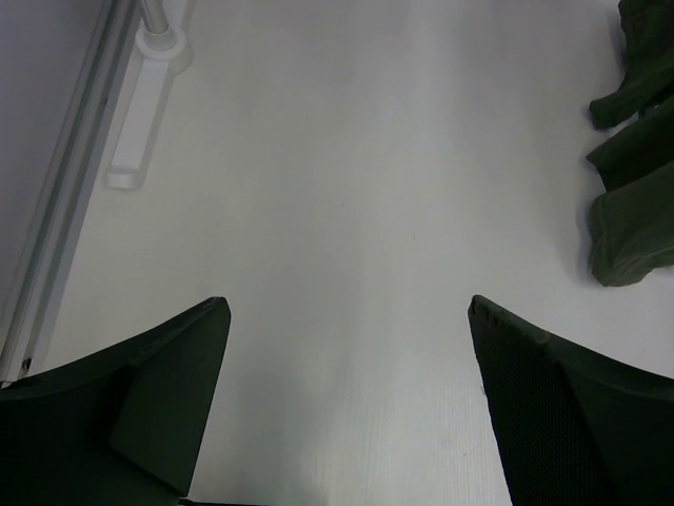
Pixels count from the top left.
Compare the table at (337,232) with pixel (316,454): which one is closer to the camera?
Pixel (316,454).
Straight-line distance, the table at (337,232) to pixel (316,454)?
22.3 centimeters.
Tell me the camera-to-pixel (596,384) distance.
7.3 centimeters.
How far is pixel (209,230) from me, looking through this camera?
43.6 centimeters.
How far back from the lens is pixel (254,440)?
38.2 centimeters.
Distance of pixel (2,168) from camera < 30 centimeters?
No.
